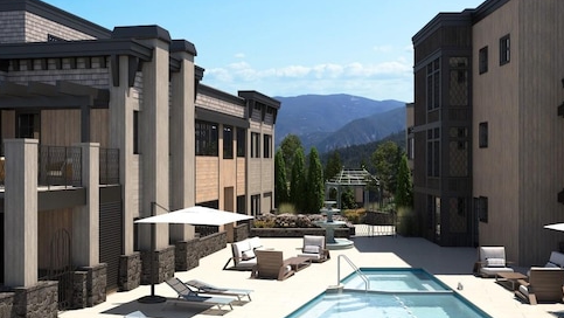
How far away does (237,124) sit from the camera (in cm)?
3296

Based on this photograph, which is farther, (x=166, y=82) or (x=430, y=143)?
(x=430, y=143)

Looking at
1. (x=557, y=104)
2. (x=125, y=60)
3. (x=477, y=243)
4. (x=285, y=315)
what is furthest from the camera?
(x=477, y=243)

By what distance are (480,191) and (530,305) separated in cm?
1118

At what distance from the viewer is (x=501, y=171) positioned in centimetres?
2540

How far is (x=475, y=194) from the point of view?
28531 millimetres

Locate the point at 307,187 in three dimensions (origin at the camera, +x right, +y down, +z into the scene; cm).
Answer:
(177, 197, 4496)

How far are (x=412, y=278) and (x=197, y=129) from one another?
11.0 m

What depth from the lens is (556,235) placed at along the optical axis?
23.6 m

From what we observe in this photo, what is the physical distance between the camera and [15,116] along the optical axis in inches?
794

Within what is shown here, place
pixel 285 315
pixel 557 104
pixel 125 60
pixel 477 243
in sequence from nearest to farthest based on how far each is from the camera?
pixel 285 315, pixel 125 60, pixel 557 104, pixel 477 243

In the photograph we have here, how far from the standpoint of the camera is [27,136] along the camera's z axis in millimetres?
20225

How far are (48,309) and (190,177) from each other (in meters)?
10.3

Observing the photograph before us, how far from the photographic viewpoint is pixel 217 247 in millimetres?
28357

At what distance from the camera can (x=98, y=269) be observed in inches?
674

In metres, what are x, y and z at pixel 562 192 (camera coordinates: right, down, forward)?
(9.90, 1.18, 23.18)

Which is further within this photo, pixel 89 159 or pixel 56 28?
pixel 56 28

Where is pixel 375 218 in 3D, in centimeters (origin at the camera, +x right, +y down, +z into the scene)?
(612, 387, 4279)

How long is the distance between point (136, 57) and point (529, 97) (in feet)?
46.1

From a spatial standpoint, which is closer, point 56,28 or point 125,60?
point 125,60

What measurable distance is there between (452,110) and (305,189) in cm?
1764

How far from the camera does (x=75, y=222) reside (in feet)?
56.4

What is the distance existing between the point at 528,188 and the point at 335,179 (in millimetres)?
24984
